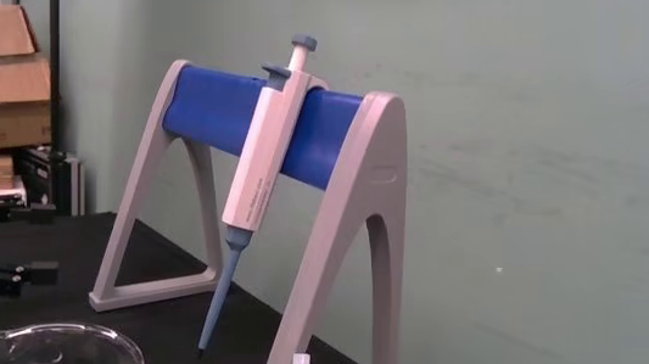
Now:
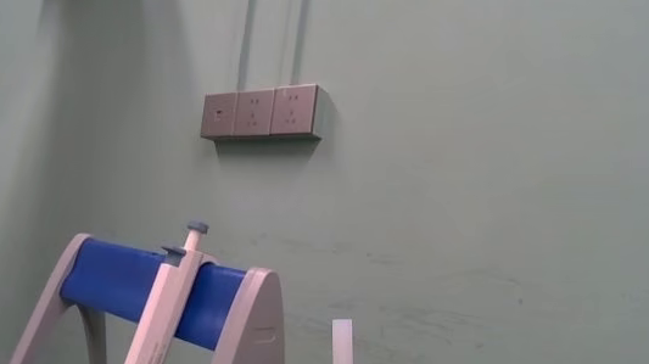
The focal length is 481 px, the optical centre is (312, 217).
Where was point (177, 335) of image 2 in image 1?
[282, 171]
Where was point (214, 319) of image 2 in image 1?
[325, 154]
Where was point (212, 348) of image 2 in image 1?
[322, 187]
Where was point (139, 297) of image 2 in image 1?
[240, 128]
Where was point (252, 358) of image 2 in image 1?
[368, 201]
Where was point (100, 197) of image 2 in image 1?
[203, 29]
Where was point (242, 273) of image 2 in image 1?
[359, 99]
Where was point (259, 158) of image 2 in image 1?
out of view
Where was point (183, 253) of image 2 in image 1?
[287, 75]
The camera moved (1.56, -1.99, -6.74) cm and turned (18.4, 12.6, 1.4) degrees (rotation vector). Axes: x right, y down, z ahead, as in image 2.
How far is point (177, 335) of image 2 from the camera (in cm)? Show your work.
In image 1: (282, 171)
Lens distortion: small
Without the rotation = (282, 171) rotated by (-18.4, -12.6, -1.4) degrees = (170, 332)
Shift in x = 170 - 177 = -7 px, too small to triangulate
Estimated depth ≈ 40.7 cm
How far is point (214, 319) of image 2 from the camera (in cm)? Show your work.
In image 1: (325, 154)
Lens distortion: small
Without the rotation = (325, 154) rotated by (-18.4, -12.6, -1.4) degrees = (217, 312)
Shift in y = 312 - 319 = -7 px, too small to triangulate
Estimated depth ≈ 39.4 cm
